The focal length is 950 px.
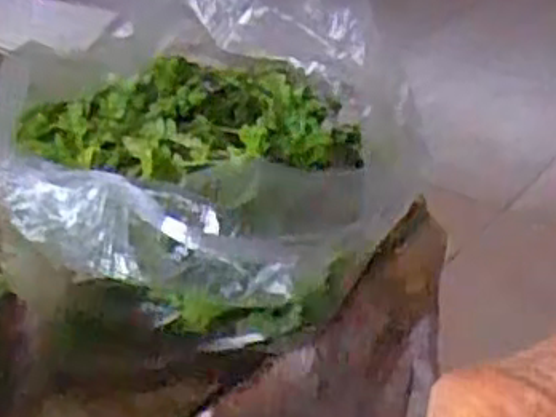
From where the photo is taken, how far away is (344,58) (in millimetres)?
576

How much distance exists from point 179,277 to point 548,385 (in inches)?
10.45

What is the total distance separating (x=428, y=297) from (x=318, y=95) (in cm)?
14.4

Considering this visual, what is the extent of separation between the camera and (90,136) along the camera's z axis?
0.569 metres

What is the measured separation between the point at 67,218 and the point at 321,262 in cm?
11.6

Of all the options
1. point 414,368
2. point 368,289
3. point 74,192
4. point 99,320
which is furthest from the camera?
point 414,368

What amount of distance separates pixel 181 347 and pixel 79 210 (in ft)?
0.318

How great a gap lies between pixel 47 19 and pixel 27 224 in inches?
87.85

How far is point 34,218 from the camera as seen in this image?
0.431m

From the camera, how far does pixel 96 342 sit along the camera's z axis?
1.560 ft

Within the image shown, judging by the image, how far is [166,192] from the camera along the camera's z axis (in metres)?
0.440

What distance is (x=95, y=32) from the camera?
98.52 inches

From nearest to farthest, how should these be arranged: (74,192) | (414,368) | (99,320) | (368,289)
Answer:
(74,192) → (99,320) → (368,289) → (414,368)

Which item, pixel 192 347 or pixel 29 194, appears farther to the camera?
pixel 192 347

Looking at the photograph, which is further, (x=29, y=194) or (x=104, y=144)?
(x=104, y=144)

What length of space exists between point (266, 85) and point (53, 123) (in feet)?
0.444

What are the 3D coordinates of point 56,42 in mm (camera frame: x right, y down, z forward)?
(-592, -446, 2602)

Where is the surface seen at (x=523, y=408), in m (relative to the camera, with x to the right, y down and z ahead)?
(0.048, 0.040, 0.183)

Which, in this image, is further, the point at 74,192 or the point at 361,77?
the point at 361,77

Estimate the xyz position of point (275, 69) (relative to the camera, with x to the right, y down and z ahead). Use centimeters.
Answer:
(-0.1, -8.8, 60.6)

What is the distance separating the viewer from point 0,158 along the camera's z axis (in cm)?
43.4

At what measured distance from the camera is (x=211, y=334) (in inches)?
18.77

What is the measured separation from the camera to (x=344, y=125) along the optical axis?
1.979ft
